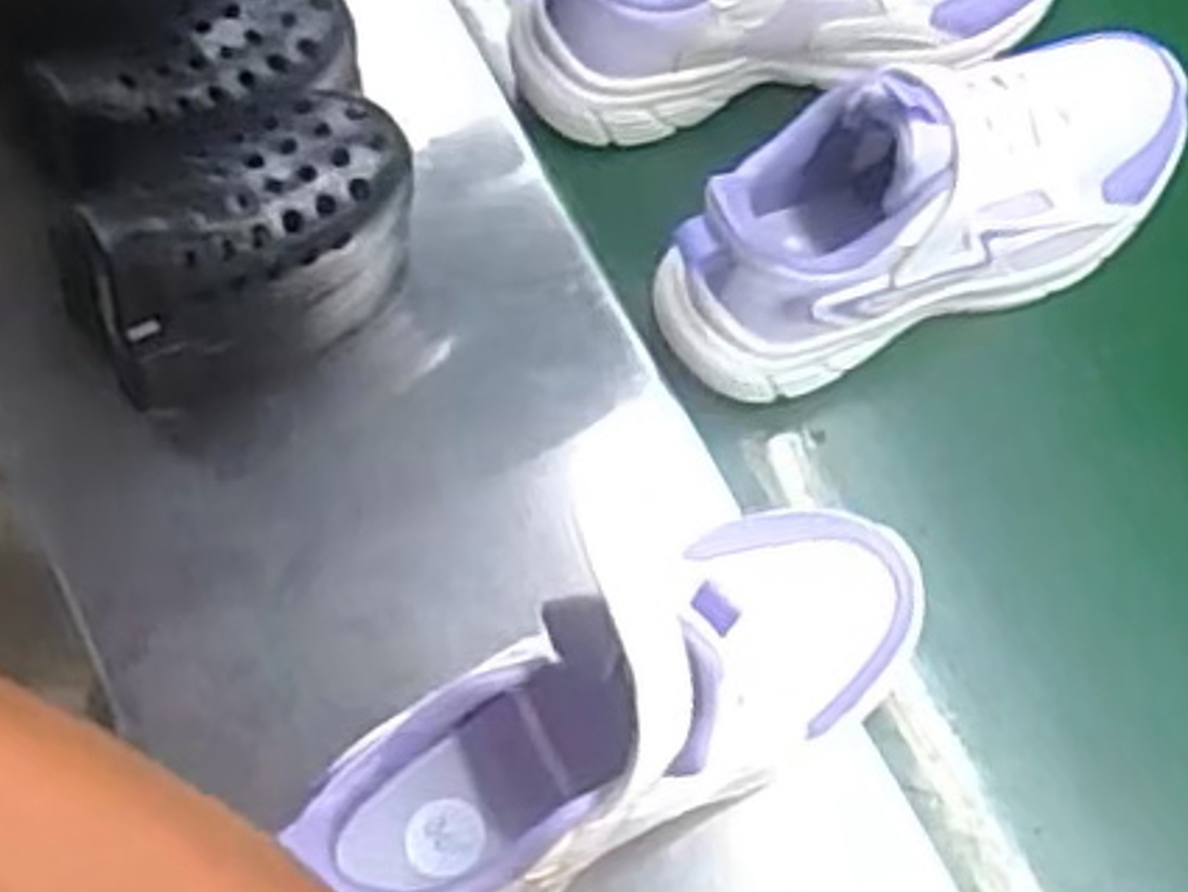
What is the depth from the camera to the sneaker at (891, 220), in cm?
63.7
